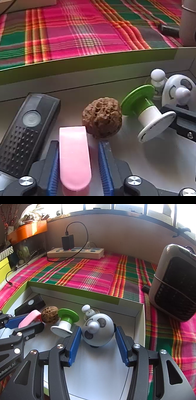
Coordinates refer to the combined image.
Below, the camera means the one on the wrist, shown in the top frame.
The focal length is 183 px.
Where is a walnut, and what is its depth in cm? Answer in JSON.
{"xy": [102, 116], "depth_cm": 11.7}
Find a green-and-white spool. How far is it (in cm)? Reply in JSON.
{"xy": [144, 109], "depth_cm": 12.5}
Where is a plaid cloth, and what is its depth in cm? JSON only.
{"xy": [74, 31], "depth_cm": 23.4}
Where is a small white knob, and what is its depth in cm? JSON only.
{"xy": [157, 77], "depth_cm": 14.7}
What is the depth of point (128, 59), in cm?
15.6
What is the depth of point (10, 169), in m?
0.096
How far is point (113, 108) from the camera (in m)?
0.120
